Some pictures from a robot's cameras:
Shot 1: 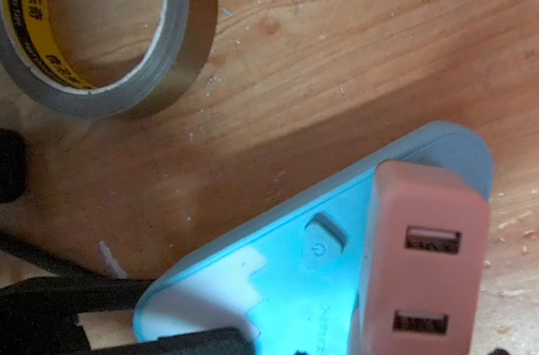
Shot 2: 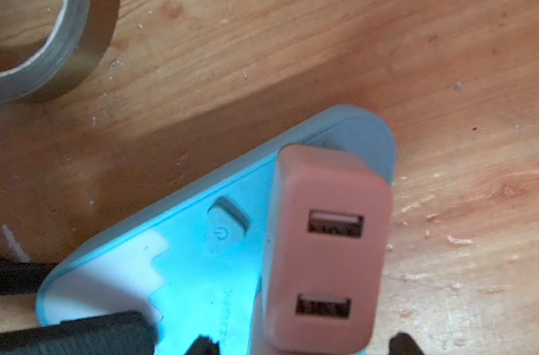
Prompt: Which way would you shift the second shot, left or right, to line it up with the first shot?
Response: right

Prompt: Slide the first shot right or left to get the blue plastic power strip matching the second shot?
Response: left

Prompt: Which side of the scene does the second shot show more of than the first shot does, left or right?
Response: right

